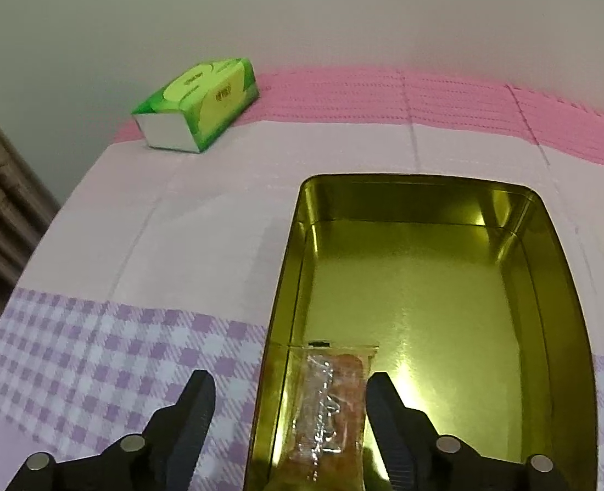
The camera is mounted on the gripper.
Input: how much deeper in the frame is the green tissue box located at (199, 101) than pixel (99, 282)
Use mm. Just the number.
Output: 70
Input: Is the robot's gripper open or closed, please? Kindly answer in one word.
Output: Open
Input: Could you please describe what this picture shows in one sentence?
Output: A black two-fingered gripper is over a table with a pink, white and purple checked cloth, where a shiny gold tray holds a small clear-wrapped reddish-brown item and a green and white box sits near the back.
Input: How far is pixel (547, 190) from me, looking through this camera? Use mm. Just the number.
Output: 268
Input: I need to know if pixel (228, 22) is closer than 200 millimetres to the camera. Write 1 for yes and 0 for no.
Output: 0
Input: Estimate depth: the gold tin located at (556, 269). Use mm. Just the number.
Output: 174
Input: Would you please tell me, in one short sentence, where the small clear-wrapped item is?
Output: The wrapped item is in the gold tray.
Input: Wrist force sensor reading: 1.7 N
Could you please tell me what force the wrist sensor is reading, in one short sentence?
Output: The wrist force sensor is reading 1.7 N.
